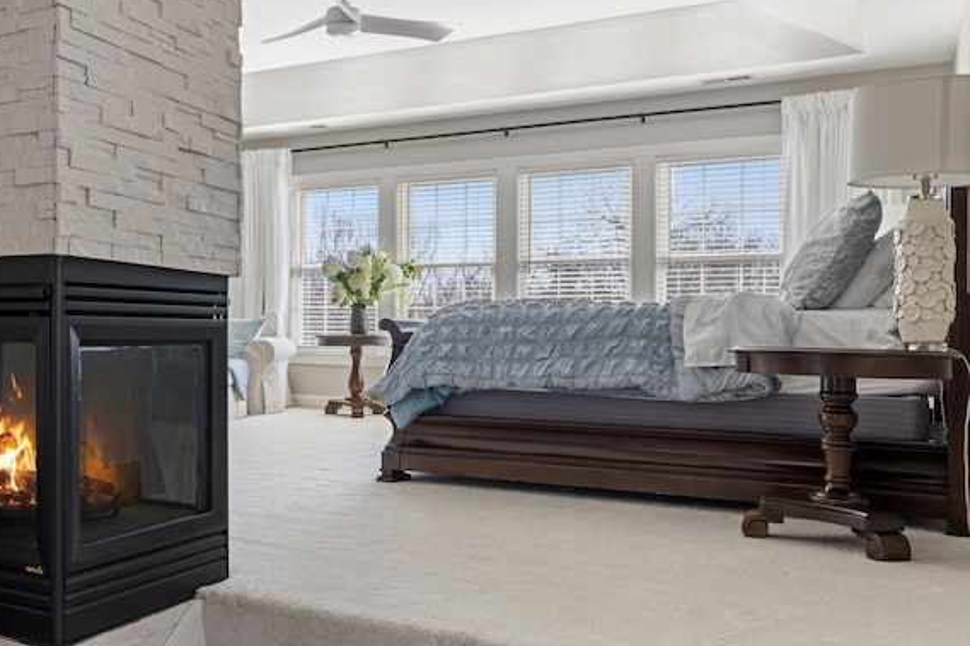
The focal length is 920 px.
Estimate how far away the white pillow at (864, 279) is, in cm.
344.1
